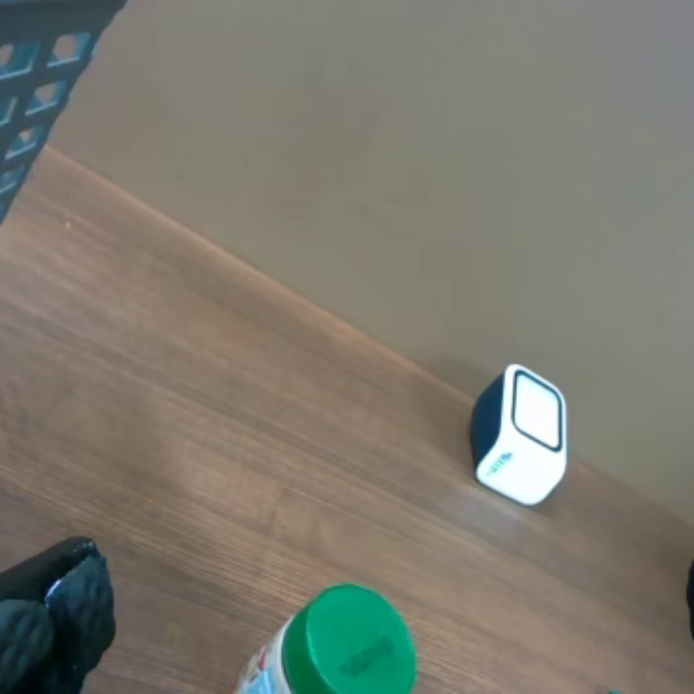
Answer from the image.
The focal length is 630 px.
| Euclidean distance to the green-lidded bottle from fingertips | 14.0 centimeters. |
